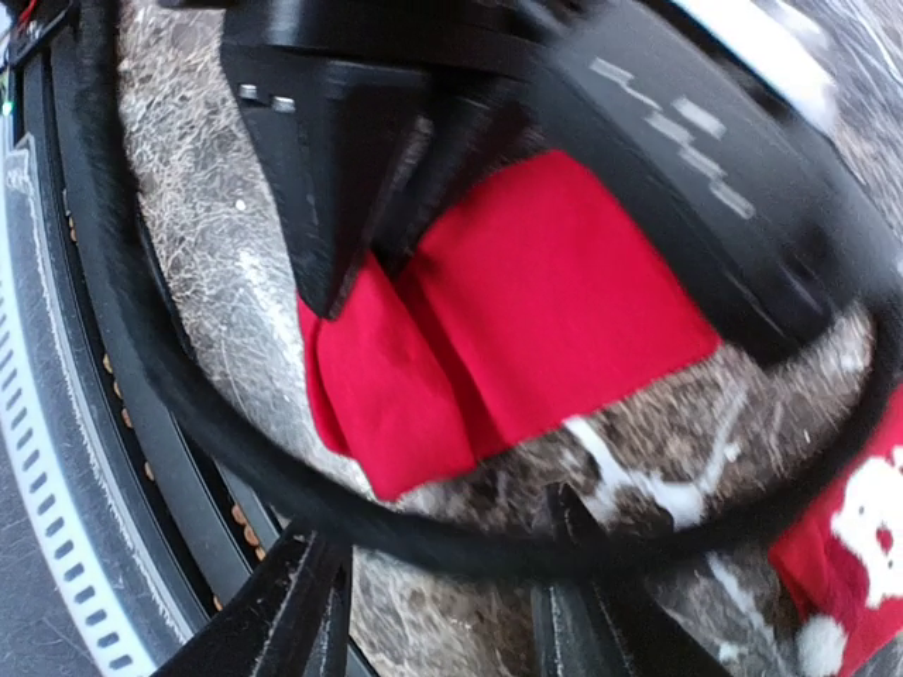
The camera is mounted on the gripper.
How far does the TCP still need to travel forward to reach the level of the red sock seen at 534,309?

73 mm

If you want to line up with the red sock seen at 534,309, is it a left or a right move?

Right

